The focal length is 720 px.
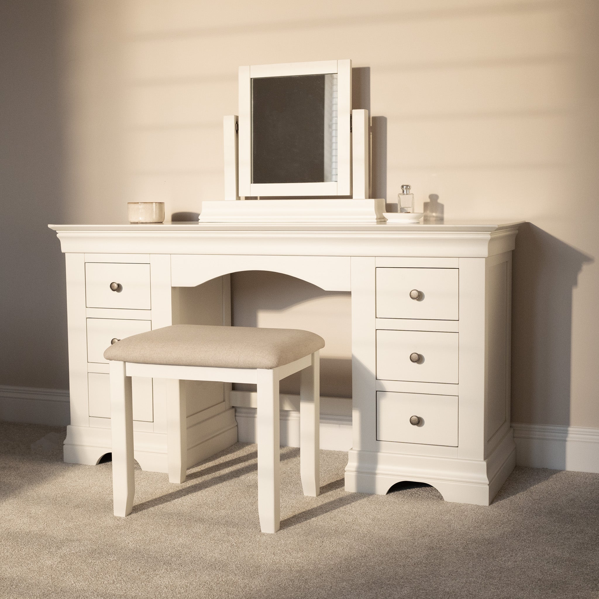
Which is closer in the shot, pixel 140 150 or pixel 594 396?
pixel 594 396

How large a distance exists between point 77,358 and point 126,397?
592 millimetres

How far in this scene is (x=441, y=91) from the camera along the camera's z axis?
240cm

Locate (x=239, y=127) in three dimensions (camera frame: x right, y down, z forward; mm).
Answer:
(-209, -605, 2527)

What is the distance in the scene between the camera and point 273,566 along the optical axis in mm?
1648

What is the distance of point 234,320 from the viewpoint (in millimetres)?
2738

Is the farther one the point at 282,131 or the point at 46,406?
the point at 46,406

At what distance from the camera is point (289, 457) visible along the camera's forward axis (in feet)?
8.22

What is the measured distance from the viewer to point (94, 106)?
111 inches

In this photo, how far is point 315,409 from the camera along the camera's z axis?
6.75 ft

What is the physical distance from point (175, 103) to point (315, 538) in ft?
5.57

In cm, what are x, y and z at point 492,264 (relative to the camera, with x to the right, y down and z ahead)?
(55, -10, 206)

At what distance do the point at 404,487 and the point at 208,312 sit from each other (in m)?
0.91

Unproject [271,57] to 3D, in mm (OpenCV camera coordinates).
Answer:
(-101, -865, 2576)

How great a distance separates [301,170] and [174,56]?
702 millimetres

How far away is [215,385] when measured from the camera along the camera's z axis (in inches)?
103

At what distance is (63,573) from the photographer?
1.62m

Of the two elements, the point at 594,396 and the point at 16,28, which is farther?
the point at 16,28

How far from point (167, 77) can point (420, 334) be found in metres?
1.42

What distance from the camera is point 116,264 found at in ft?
7.66

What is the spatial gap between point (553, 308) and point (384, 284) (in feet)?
2.16
